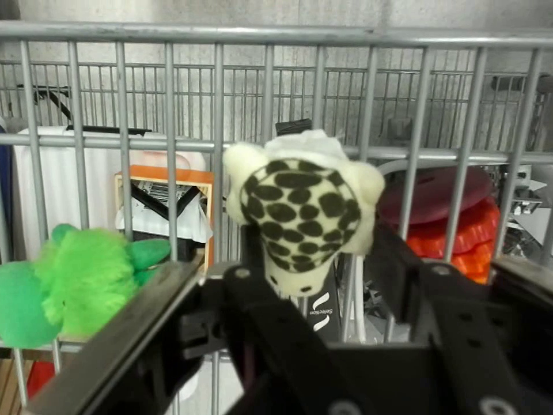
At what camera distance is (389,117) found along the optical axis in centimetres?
82.1

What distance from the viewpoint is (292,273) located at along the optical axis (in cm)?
16.0

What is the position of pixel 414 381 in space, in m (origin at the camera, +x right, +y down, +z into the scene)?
(0.028, 0.035, 0.088)

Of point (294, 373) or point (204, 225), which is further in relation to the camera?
point (204, 225)

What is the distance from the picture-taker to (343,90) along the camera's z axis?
82.8 centimetres

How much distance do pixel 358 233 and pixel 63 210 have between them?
0.598 meters

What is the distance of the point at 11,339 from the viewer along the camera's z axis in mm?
166

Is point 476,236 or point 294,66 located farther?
point 294,66

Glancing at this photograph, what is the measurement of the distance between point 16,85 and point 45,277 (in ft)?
2.932

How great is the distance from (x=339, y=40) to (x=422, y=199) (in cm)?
46.2

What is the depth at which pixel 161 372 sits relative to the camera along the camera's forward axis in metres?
0.097

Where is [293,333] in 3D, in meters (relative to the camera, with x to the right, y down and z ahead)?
(0.004, 0.027, 0.090)

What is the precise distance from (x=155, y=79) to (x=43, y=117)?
28.9 centimetres

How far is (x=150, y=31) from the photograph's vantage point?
166 millimetres

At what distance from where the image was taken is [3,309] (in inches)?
6.38

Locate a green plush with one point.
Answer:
[86,282]

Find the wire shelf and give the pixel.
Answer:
(245, 33)

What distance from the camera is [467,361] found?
0.084 m

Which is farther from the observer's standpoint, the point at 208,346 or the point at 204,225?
the point at 204,225
